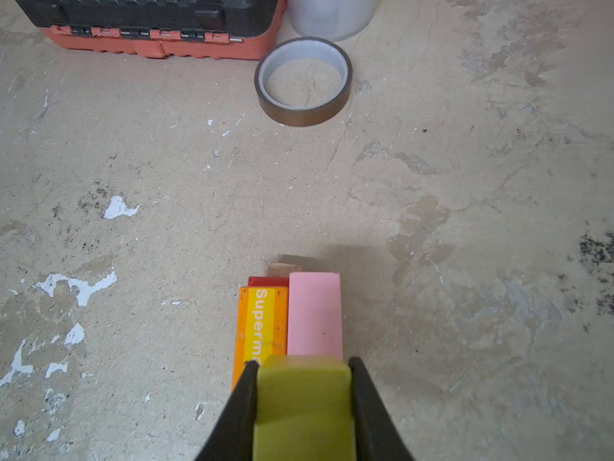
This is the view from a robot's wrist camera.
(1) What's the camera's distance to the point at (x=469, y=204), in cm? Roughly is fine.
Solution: I'd say 21 cm.
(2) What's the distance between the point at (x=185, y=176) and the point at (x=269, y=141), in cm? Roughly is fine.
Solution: approx 8 cm
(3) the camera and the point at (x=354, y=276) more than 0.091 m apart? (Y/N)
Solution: Y
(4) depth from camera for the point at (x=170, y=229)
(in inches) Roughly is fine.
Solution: The depth is 8 in.
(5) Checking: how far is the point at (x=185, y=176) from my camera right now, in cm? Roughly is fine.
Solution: The depth is 23 cm.
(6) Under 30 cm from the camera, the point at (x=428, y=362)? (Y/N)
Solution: Y
